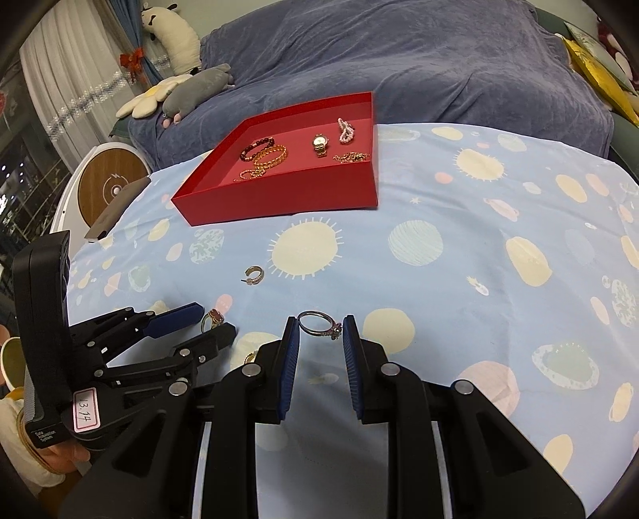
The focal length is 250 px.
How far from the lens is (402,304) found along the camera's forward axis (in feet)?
0.531

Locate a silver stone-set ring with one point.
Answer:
[320, 323]

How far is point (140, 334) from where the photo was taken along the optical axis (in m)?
0.148

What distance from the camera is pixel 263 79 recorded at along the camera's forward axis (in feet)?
3.130

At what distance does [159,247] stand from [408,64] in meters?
0.901

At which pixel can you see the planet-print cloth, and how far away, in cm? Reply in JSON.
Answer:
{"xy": [459, 260], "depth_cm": 16.9}

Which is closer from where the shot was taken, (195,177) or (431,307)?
(431,307)

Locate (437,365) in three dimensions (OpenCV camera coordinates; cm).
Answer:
(7.3, 6.5, 12.9)

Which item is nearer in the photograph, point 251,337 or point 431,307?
point 431,307

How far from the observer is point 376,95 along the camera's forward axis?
623 mm

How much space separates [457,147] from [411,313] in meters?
0.241

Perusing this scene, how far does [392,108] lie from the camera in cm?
63.2

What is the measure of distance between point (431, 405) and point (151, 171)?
1.461m

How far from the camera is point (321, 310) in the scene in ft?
0.576

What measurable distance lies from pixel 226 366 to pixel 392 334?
12.2 cm

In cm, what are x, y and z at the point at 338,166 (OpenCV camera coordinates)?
(1.6, -7.7, 19.2)

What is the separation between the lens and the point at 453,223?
7.49 inches

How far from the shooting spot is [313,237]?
0.221m

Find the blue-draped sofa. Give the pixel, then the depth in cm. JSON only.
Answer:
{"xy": [399, 60], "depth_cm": 65.1}

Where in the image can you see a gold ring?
[214,317]

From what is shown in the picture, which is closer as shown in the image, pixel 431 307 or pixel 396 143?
pixel 431 307
